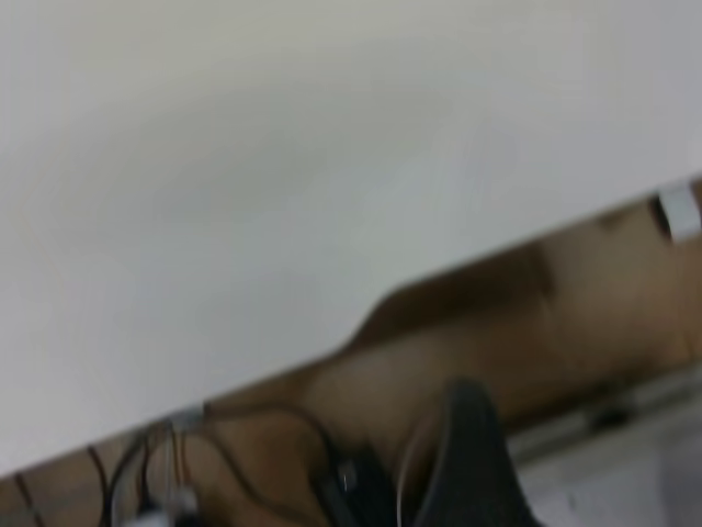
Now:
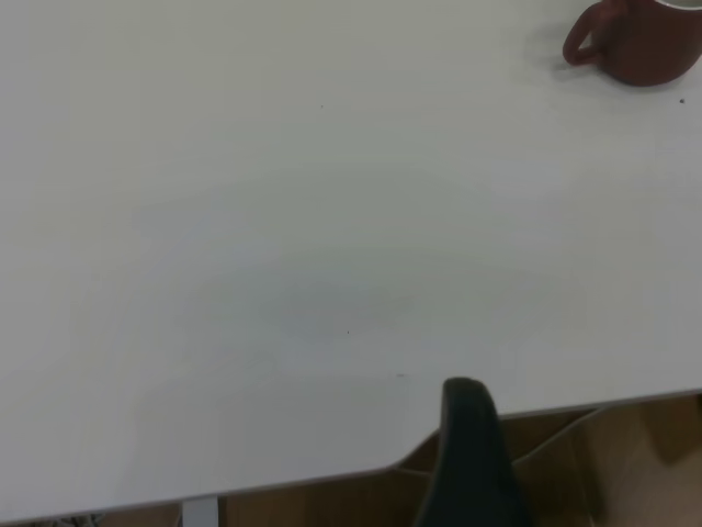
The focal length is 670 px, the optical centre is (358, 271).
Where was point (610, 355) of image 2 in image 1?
[545, 181]
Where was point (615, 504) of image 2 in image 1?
[562, 278]
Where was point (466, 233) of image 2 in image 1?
[373, 70]
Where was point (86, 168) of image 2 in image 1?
out of view
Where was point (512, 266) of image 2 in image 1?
[430, 100]
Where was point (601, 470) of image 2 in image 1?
[546, 249]
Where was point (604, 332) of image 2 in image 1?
[537, 156]
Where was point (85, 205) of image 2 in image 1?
out of view
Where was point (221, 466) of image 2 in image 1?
[160, 385]
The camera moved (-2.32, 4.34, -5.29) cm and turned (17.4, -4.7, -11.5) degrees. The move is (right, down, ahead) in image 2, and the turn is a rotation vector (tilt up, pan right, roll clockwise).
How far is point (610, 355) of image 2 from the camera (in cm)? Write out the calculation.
Same point in image 1: (545, 181)
Lens distortion: small
Without the rotation = (545, 181) rotated by (-17.4, 4.7, 11.5) degrees = (603, 432)
Parallax in y = 432 − 355 = 77 px
Pixels from centre = 432 − 271 = 161 px
Depth = (focal length × move down − pixels from centre × move ahead) / parallax = (670 × 4.34 − 161 × (-5.29)) / 77 = (2907.8 − (-851.69)) / 77 = 3759.49 / 77 = 48.8 cm
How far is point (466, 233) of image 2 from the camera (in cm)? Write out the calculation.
Same point in image 1: (373, 70)
Lens distortion: small
Without the rotation = (373, 70) rotated by (-17.4, 4.7, 11.5) degrees = (445, 290)
Parallax in y = 290 − 233 = 57 px
Pixels from centre = 290 − 271 = 19 px
Depth = (focal length × move down − pixels from centre × move ahead) / parallax = (670 × 4.34 − 19 × (-5.29)) / 57 = (2907.8 − (-100.51)) / 57 = 3008.31 / 57 = 52.8 cm
